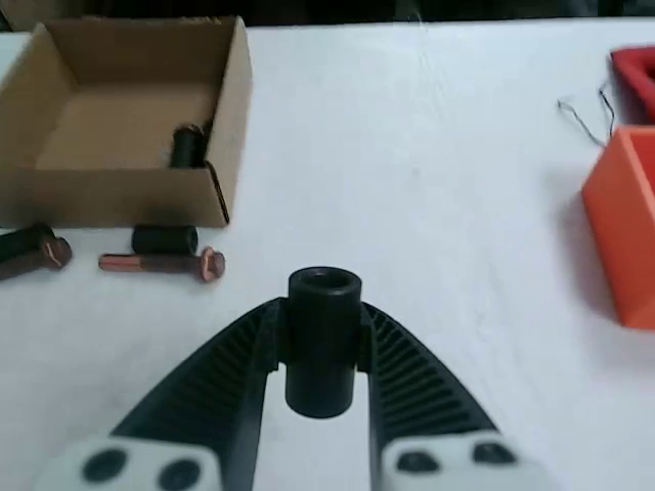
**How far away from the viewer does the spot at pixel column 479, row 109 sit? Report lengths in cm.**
35.4 centimeters.

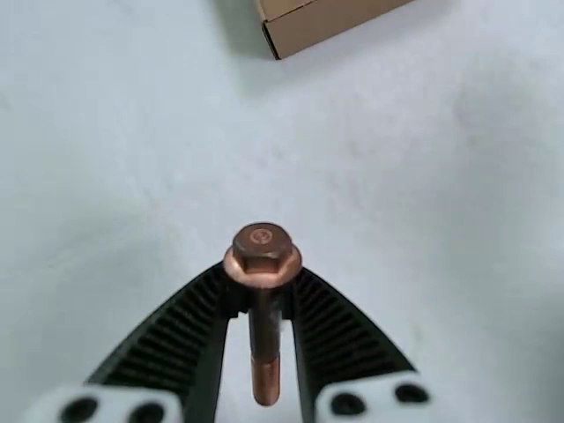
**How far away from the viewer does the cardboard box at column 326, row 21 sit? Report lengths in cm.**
27.7 centimeters.

